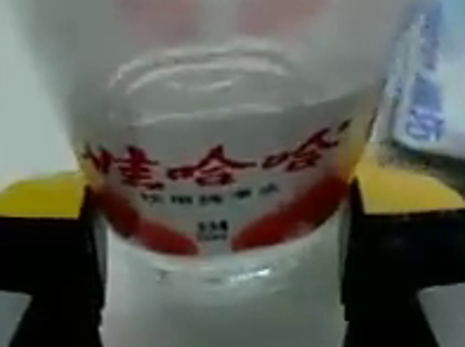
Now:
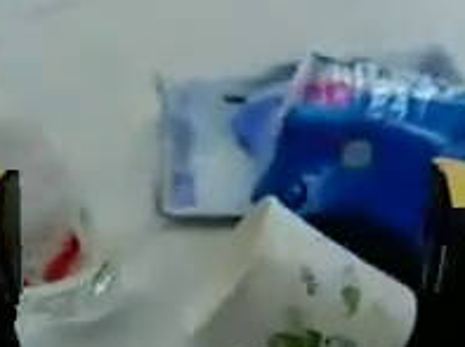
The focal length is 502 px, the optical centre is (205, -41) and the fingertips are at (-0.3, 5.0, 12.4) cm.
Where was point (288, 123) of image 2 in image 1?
out of view
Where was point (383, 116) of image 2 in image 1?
out of view
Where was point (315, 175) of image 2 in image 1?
out of view
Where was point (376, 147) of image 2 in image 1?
out of view
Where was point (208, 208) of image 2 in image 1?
[457, 145]
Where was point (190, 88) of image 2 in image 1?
out of view
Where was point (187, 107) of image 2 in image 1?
out of view
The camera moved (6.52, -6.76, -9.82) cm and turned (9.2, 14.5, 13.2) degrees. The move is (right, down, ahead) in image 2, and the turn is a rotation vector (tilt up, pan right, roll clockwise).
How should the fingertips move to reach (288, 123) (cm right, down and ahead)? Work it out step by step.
In image 1: out of view, so can't triangulate
Depth ≈ 25.5 cm
Right of the camera ≈ 4.4 cm
Down from the camera ≈ 8.8 cm
From the fingertips = (right, down, depth) - fingertips = (4.4, 8.8, 25.5) - (-0.3, 5.0, 12.4) = (4.7, 3.8, 13.1) cm
Between the fingers? no
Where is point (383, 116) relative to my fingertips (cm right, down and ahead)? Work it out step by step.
In image 1: out of view, so can't triangulate
Depth ≈ 25.3 cm
Right of the camera ≈ 9.7 cm
Down from the camera ≈ 8.6 cm
From the fingertips = (right, down, depth) - fingertips = (9.7, 8.6, 25.3) - (-0.3, 5.0, 12.4) = (10.0, 3.6, 12.9) cm
Between the fingers? no
